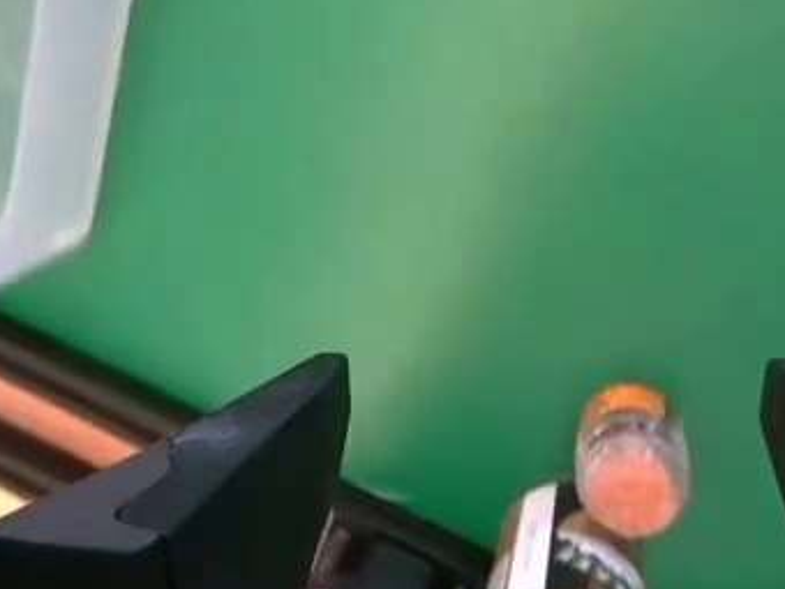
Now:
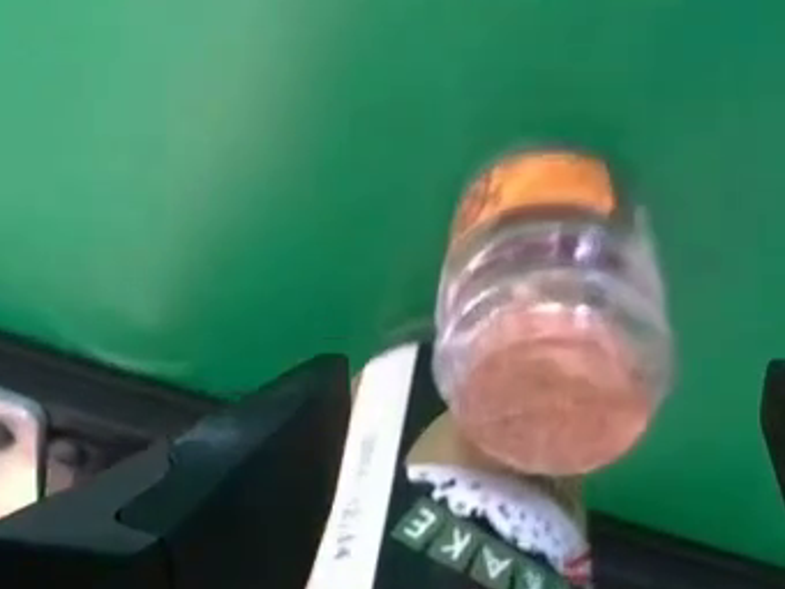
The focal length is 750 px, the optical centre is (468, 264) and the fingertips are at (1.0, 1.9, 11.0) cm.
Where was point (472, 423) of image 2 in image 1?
[593, 505]
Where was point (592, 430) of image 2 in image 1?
[649, 511]
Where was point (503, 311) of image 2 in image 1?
[609, 451]
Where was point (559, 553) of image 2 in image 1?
[632, 582]
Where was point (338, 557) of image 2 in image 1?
[524, 569]
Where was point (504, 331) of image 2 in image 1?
[609, 461]
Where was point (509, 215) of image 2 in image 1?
[613, 411]
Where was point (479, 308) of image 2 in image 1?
[597, 451]
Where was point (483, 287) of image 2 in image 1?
[599, 442]
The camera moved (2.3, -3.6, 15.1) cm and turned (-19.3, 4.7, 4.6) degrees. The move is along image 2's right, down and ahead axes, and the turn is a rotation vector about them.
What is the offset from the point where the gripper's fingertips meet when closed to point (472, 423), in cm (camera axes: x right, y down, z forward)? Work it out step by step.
In image 1: (593, 505)
Lens distortion: small
With the camera's turn undone = (593, 505) rotated by (19.3, -4.7, -4.6) degrees = (534, 236)
Disparity in y = 236 - 423 = -187 px
Pixels from centre = 236 - 264 = -28 px
Depth = (focal length * move down - pixels from centre * move ahead) / disparity = (750 * (-3.6) - (-28) * 15.1) / (-187) = (-2700 - (-422.8)) / (-187) = -2277.2 / (-187) = 12.2 cm
Right of the camera = (x - centre x) * depth / focal length = (472 - 468) * 12.2 / 750 = 0.1 cm
Down from the camera = (y - centre y) * depth / focal length = (423 - 264) * 12.2 / 750 = 2.6 cm
Offset = (right, down, depth) - fingertips = (0.1, 2.6, 12.2) - (1.0, 1.9, 11.0) = (-0.9, 0.7, 1.2) cm
Between the fingers? maybe
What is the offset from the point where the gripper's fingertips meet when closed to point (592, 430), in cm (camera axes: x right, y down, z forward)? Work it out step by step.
In image 1: (649, 511)
Lens distortion: small
With the camera's turn undone = (649, 511) rotated by (19.3, -4.7, -4.6) degrees = (586, 237)
Disparity in y = 237 - 430 = -193 px
Pixels from centre = 237 - 264 = -27 px
Depth = (focal length * move down - pixels from centre * move ahead) / disparity = (750 * (-3.6) - (-27) * 15.1) / (-193) = (-2700 - (-407.7)) / (-193) = -2292.3 / (-193) = 11.9 cm
Right of the camera = (x - centre x) * depth / focal length = (592 - 468) * 11.9 / 750 = 2.0 cm
Down from the camera = (y - centre y) * depth / focal length = (430 - 264) * 11.9 / 750 = 2.6 cm
Offset = (right, down, depth) - fingertips = (2.0, 2.6, 11.9) - (1.0, 1.9, 11.0) = (1.0, 0.7, 0.9) cm
Between the fingers? maybe
